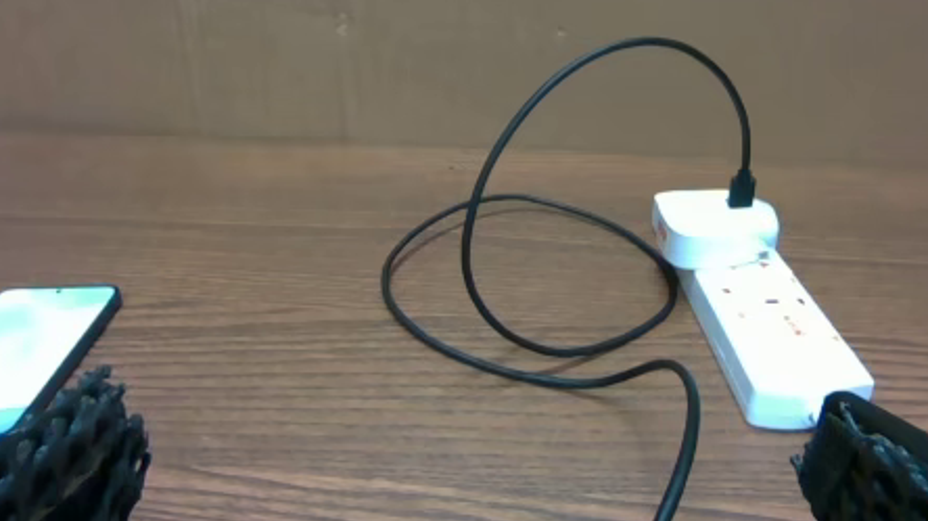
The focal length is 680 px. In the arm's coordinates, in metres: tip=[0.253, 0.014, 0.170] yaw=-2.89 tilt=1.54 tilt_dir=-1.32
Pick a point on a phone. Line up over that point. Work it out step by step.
Phone: pixel (5, 363)
Where the gripper would land: below the image
Error right in the image: about -0.251 m
Error up in the image: about 0.203 m
Image right, in the arm's axes = (cos(yaw), sin(yaw)) = (cos(-2.89), sin(-2.89)) = (-0.969, -0.249)
Image up, in the arm's axes = (-sin(yaw), cos(yaw)) = (0.249, -0.969)
Move = error right * image right + error up * image up = -0.251 * (-0.969, -0.249) + 0.203 * (0.249, -0.969) = (0.294, -0.134) m
Target = tip + move = (0.253, 0.014) + (0.294, -0.134) = (0.547, -0.120) m
Length of the move = sqrt(0.294^2 + (-0.134)^2) = 0.323 m
Lined up to begin with (within 0.02 m)? 0.323 >= 0.02, so no
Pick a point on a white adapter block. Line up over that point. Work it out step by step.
White adapter block: pixel (711, 233)
Where the gripper would land: below the image
Error right in the image: about 0.133 m
Error up in the image: about 0.270 m
Image right, in the arm's axes = (cos(yaw), sin(yaw)) = (cos(-2.89), sin(-2.89)) = (-0.969, -0.249)
Image up, in the arm's axes = (-sin(yaw), cos(yaw)) = (0.249, -0.969)
Move = error right * image right + error up * image up = 0.133 * (-0.969, -0.249) + 0.270 * (0.249, -0.969) = (-0.062, -0.295) m
Target = tip + move = (0.253, 0.014) + (-0.062, -0.295) = (0.191, -0.281) m
Length of the move = sqrt((-0.062)^2 + (-0.295)^2) = 0.301 m
Lined up to begin with (within 0.02 m)? 0.301 >= 0.02, so no
